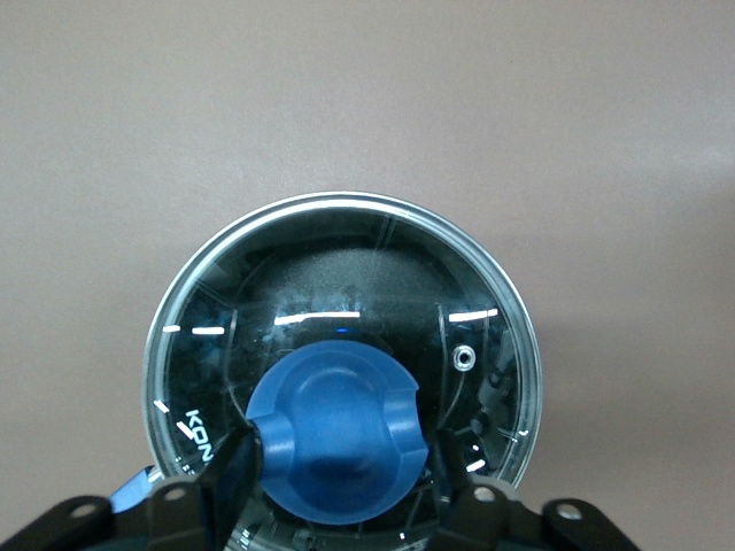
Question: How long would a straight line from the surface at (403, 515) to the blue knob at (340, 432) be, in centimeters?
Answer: Just about 6.0 centimeters.

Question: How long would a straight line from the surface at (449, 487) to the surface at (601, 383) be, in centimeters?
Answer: Just about 20.8 centimeters.

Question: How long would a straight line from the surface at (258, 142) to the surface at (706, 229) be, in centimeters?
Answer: Just about 28.5 centimeters.

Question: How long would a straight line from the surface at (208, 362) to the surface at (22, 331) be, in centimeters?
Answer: Just about 16.4 centimeters.

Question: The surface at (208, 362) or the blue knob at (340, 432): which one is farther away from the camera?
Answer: The surface at (208, 362) is more distant.

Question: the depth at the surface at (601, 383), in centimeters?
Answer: Roughly 28.3 centimeters from the viewpoint.

